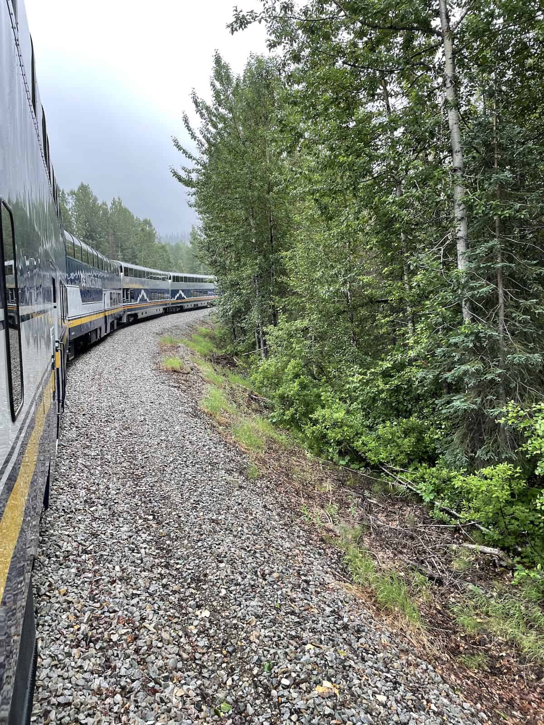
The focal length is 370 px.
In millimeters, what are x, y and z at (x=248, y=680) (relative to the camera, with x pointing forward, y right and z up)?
(2980, -189, -2580)

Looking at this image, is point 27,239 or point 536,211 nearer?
point 27,239

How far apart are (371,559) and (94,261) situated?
14492 millimetres

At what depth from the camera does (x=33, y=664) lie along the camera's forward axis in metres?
2.13

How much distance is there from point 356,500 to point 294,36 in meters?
9.36

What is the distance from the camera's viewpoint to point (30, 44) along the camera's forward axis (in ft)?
12.3

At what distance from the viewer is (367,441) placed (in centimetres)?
799

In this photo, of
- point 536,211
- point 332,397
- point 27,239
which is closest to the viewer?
point 27,239

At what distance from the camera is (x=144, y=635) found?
124 inches

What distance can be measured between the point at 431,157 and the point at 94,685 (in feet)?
30.6

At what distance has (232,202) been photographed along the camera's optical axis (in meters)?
14.1

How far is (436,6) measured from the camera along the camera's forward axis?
6.51m

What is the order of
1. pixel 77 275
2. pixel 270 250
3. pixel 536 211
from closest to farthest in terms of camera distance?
pixel 536 211, pixel 77 275, pixel 270 250

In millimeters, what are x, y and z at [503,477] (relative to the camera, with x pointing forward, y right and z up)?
(5324, 3353, -1665)

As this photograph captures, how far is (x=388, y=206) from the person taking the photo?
6742 millimetres

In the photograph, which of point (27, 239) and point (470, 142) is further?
point (470, 142)

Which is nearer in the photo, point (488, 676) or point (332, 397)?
point (488, 676)

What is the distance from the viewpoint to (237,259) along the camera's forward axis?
50.4 feet

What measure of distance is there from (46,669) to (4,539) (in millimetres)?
2062

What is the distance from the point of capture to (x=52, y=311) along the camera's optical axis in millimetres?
4773

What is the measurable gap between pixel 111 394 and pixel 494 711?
859cm

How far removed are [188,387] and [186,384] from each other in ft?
0.64

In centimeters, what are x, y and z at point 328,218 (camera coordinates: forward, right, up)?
(898, 139, 352)
